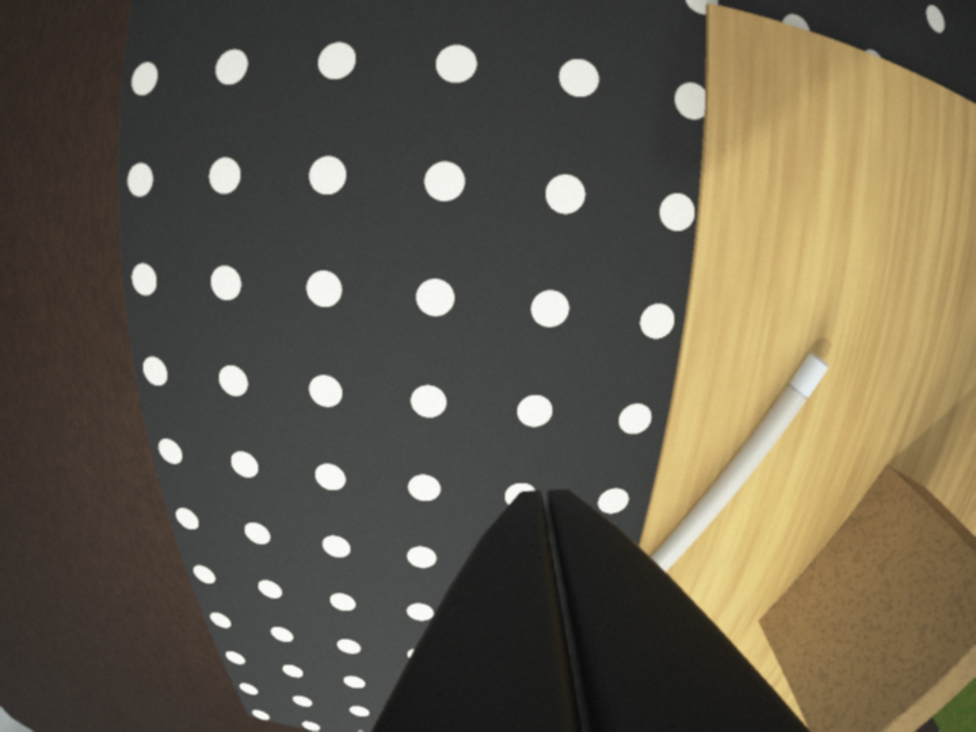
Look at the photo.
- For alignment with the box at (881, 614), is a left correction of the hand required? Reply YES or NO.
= NO.
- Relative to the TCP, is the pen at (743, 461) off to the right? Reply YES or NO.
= YES.
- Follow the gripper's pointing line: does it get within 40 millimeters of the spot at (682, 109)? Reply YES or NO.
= NO.
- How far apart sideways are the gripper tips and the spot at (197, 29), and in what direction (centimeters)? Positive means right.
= -10
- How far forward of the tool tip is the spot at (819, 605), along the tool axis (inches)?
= 2
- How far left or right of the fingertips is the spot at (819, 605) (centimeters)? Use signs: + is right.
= 13
